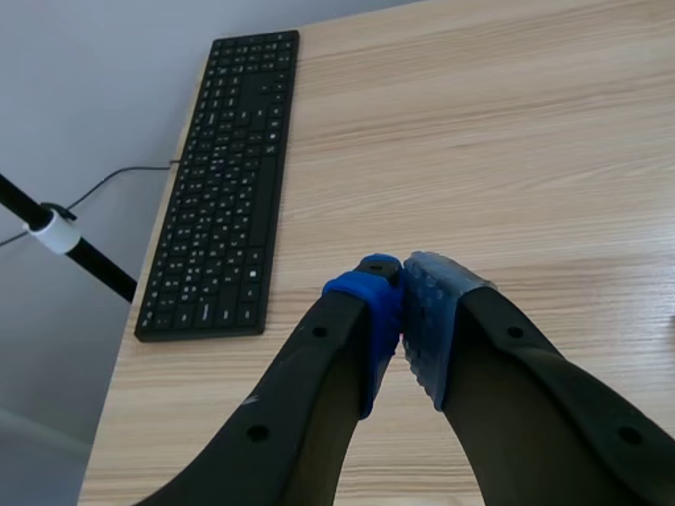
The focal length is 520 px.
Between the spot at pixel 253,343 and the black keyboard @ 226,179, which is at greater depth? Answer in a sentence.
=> In this photo, of the spot at pixel 253,343 and the black keyboard @ 226,179, the more distant one is the black keyboard @ 226,179.
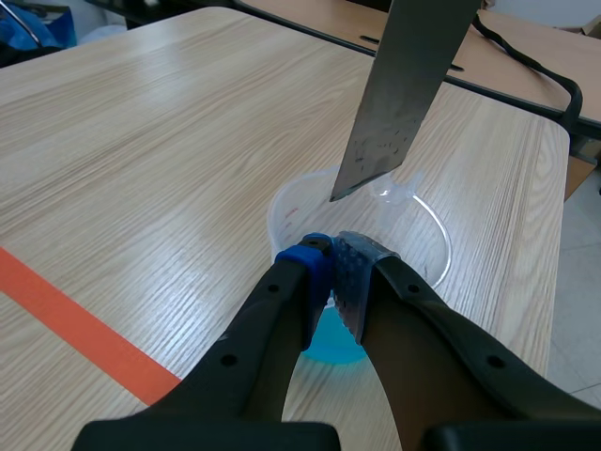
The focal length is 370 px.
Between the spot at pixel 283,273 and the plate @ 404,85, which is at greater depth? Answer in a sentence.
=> In this photo, of the spot at pixel 283,273 and the plate @ 404,85, the more distant one is the plate @ 404,85.
